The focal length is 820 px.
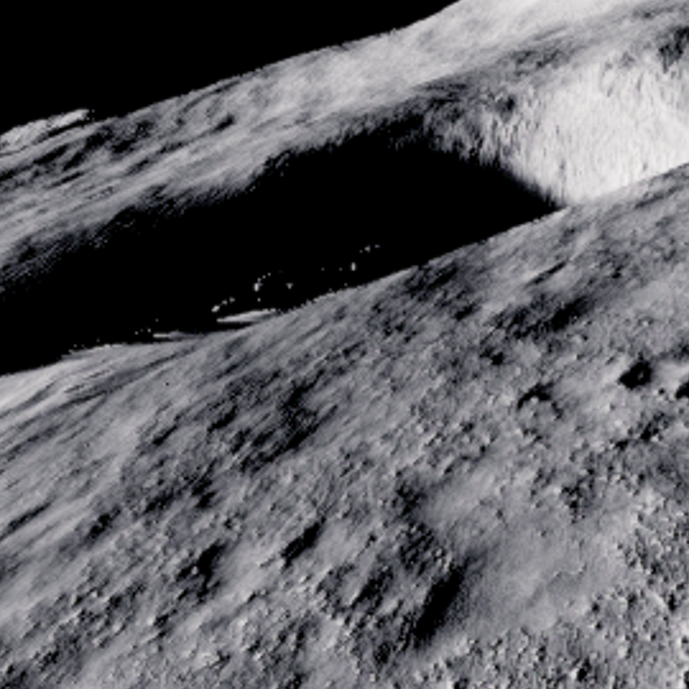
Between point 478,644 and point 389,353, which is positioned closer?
point 478,644

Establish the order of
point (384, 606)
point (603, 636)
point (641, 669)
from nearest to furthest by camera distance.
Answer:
point (641, 669) → point (603, 636) → point (384, 606)

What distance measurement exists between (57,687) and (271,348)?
7.88 m

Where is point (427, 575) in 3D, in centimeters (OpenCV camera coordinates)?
(72, 195, 701)

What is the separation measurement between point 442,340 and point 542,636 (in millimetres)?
6533

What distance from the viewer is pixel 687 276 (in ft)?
36.7

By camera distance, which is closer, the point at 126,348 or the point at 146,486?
the point at 146,486

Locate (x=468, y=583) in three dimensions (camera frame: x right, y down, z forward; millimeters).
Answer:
(1026, 1937, 6732)

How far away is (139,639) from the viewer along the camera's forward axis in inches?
300

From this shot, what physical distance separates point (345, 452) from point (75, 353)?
13083 mm

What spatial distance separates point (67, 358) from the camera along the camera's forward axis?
20.3 m

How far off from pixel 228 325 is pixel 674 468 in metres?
15.0

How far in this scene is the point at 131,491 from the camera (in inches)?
424

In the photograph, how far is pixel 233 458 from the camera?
34.9ft

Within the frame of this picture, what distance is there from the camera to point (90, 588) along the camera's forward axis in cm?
878

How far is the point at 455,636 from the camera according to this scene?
621 cm

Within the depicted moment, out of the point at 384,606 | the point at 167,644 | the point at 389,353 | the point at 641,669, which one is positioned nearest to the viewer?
the point at 641,669

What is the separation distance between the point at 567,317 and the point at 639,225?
13.0 feet

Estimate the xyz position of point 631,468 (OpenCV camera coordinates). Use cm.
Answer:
(264, 112, 743)

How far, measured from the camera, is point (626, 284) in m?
11.7

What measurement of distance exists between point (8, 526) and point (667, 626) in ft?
28.0

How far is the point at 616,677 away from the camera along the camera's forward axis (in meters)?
5.34

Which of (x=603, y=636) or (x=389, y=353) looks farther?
(x=389, y=353)
